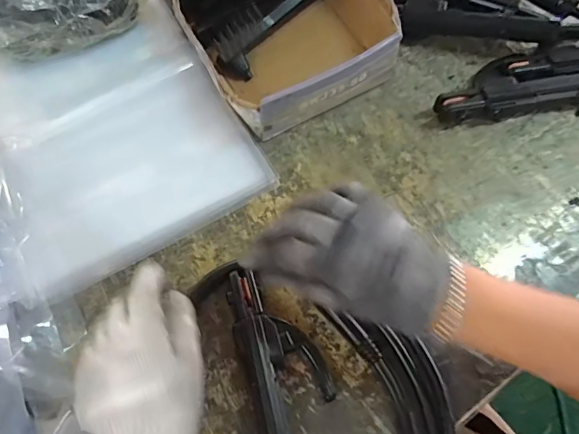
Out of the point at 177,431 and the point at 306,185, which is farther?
the point at 306,185

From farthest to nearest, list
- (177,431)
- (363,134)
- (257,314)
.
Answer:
(363,134), (257,314), (177,431)

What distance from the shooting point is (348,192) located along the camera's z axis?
332 mm

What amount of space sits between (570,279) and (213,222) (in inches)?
13.04

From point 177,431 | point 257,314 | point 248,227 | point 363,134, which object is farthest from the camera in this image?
point 363,134

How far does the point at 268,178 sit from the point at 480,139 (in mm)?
227

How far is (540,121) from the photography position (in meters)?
0.51

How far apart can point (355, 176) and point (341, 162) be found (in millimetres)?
20

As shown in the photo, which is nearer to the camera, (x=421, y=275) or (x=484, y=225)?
(x=421, y=275)

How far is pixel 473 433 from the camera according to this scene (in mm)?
473

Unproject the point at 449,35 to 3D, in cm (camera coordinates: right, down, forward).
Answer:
(18.0, -21.1, 54.0)

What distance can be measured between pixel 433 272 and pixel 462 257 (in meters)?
0.15

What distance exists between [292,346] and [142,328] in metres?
0.14

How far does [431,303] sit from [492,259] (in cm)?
17.4

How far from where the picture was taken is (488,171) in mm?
482

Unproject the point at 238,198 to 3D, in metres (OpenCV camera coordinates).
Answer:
(-0.055, -0.019, 0.458)

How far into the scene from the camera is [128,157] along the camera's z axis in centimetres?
47.1

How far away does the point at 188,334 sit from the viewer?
0.35 m

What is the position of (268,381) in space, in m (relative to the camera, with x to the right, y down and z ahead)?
(-0.020, 0.133, 0.370)

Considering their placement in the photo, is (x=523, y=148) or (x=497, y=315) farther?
(x=523, y=148)

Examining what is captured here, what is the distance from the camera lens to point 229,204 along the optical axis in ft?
1.50

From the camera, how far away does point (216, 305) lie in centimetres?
41.5

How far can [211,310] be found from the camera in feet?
1.36
